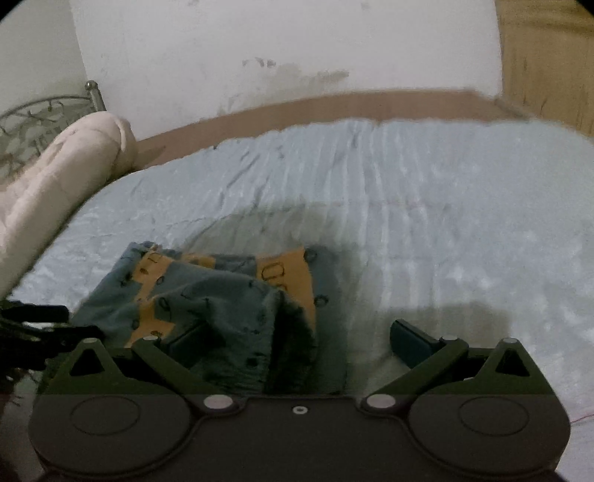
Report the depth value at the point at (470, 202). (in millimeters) about 229 mm
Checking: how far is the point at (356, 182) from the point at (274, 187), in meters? about 0.101 m
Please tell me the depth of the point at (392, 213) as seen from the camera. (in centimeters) about 24.0 cm
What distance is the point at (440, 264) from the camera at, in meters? about 0.184 m
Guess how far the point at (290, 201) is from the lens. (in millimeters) about 294 mm
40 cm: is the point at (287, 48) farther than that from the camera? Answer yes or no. yes
